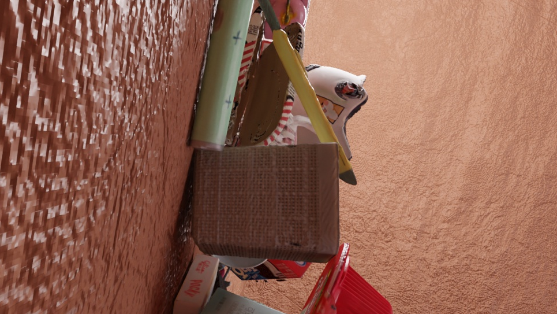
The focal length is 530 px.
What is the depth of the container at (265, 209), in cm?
44.6
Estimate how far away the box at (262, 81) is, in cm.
53.6
